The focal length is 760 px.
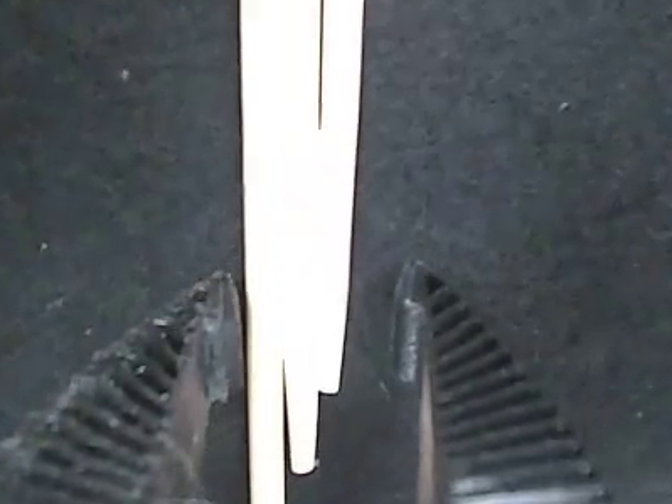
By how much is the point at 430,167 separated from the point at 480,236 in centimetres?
1.5

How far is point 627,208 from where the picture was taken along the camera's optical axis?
132 mm

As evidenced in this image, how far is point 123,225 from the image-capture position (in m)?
0.117

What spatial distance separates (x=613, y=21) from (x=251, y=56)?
0.058m

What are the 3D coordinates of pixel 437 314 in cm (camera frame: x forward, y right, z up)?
(11.4, 1.5, -0.9)

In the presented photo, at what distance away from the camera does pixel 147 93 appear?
111mm

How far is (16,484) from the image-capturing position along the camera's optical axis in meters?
0.085

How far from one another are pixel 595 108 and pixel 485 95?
19 mm

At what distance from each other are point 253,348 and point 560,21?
0.072 m

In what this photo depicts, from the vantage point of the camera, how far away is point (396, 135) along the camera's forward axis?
121mm

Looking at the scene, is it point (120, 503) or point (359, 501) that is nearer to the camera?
point (120, 503)

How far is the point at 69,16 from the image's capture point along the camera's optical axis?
0.346ft

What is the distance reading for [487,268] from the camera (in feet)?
0.431

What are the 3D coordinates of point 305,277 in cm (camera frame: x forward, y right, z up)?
(12.5, -0.5, -0.4)

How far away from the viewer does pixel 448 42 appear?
0.385 ft

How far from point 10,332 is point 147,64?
4.7 centimetres

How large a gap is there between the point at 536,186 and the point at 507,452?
0.051 m

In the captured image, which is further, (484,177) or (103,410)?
(484,177)

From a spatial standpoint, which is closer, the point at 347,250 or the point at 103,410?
the point at 103,410

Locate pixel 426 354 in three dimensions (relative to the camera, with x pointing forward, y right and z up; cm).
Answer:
(10.7, 1.2, -1.4)

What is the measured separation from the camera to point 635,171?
130 millimetres
